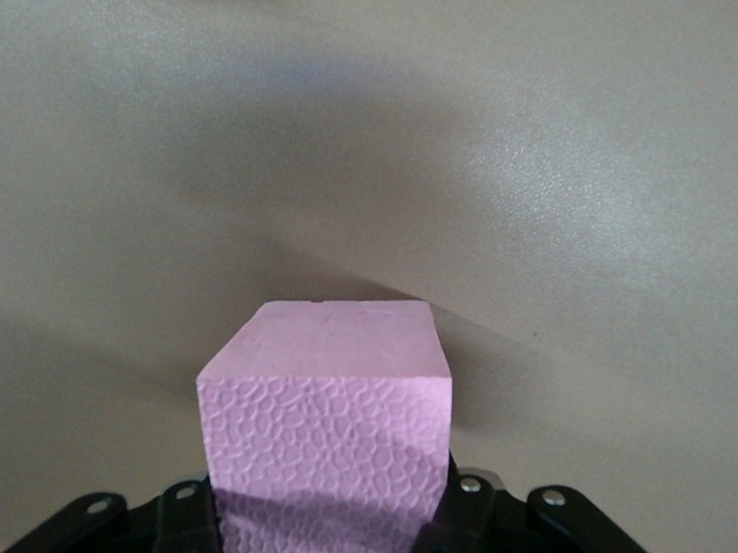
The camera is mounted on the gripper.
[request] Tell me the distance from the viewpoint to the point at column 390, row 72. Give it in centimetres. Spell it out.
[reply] Fourteen centimetres.
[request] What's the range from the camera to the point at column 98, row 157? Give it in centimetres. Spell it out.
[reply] Sixteen centimetres.
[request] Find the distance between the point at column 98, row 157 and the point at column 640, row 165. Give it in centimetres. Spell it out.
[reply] Nineteen centimetres.
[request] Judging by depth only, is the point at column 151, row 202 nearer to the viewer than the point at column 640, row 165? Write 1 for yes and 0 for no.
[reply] 0
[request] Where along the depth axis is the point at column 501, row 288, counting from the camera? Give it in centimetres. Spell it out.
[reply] Sixteen centimetres.
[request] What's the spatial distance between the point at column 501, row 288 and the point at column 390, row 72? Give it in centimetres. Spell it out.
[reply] Eight centimetres.
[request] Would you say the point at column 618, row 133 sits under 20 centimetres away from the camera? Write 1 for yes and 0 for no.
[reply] 1
